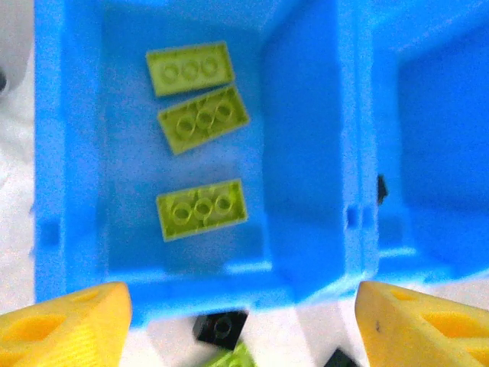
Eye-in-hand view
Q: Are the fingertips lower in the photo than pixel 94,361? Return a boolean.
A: False.
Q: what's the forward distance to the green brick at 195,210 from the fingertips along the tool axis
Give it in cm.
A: Still 12.3 cm.
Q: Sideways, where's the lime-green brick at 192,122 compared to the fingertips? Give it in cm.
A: 3.5 cm left to line up with the lime-green brick at 192,122.
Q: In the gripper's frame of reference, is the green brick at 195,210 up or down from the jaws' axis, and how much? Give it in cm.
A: The up/down offset of the green brick at 195,210 from the tool axis, in the end effector's frame, is 4.2 cm down.
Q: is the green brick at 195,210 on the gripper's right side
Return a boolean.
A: false
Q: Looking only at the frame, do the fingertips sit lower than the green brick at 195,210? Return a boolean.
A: True.
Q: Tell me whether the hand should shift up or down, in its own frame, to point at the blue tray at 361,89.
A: In the gripper frame, the vertical direction toward the blue tray at 361,89 is up.
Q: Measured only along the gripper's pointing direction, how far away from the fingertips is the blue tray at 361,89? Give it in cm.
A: About 10.0 cm.
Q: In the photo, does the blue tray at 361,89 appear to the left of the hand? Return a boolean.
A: false
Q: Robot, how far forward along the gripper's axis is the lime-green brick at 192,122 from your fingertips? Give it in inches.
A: 6.0 in more.
